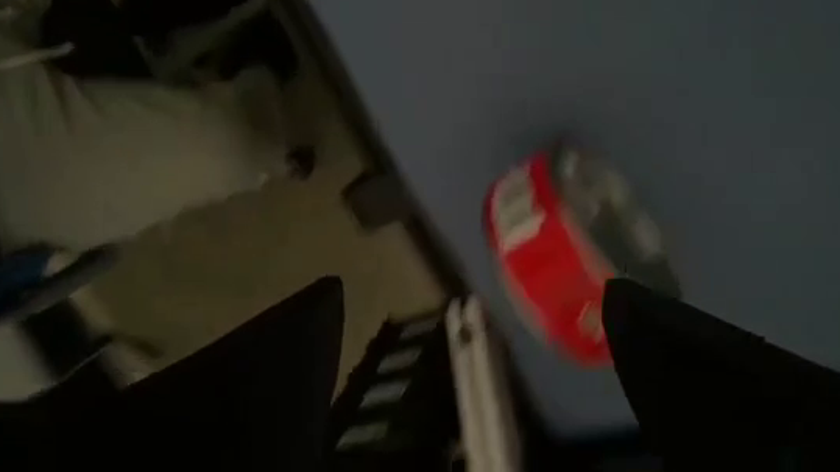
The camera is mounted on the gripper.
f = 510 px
How far off is the red tin at (554,270) from whoever took this picture? A rough figure will do. Answer: 165 millimetres
Estimate the left/right move needed to align the gripper with the red tin at (554,270). A rough figure will do. Answer: right: 29 millimetres
